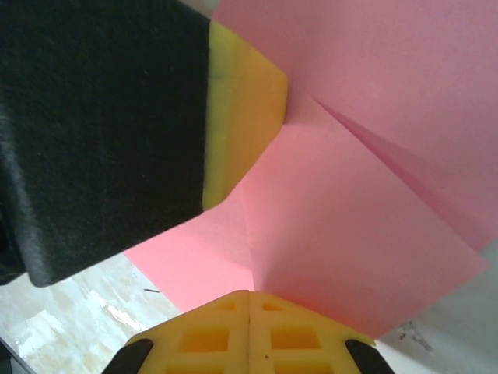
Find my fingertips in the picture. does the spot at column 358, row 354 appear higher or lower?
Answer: lower
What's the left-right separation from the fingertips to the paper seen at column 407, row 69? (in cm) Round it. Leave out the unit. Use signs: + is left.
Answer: -4
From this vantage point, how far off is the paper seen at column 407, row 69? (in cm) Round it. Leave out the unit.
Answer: 7
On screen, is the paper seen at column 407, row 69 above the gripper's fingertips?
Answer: yes
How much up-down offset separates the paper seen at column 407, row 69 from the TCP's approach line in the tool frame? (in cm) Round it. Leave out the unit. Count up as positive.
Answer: +7
